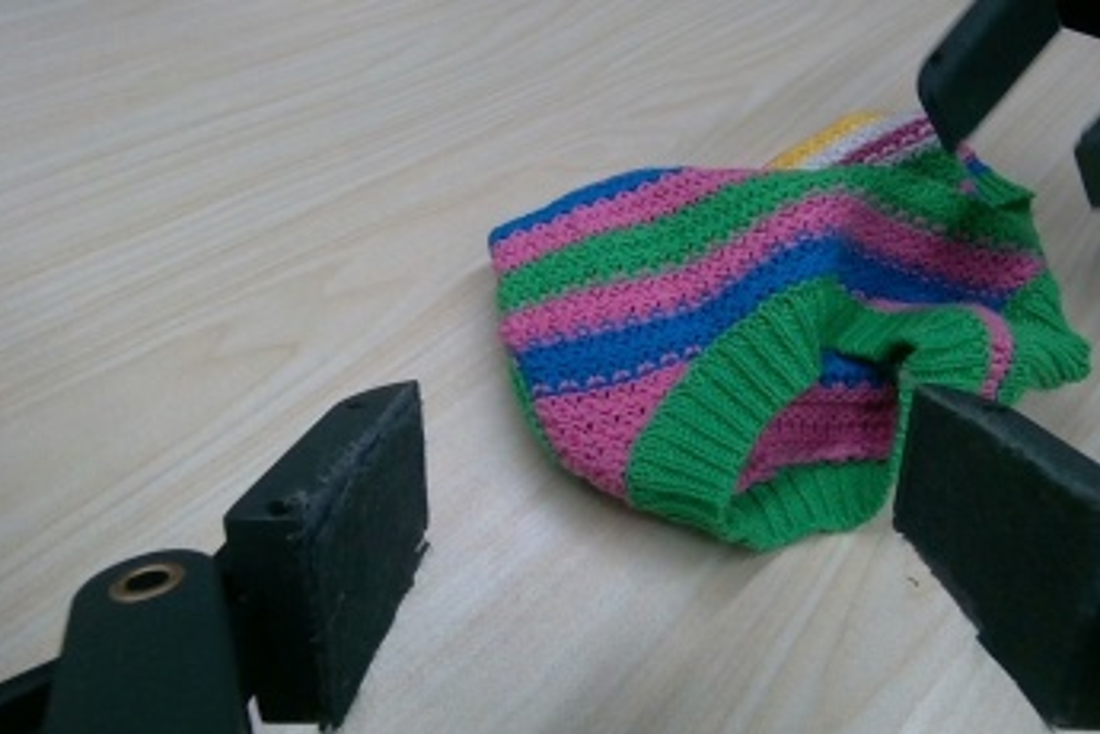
[request] the knitted cloth how wide
(Unit: cm) Format: JSON
[reply] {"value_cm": 9.5}
[request] Depth reading at the knitted cloth in cm? Format: JSON
[reply] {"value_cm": 16.8}
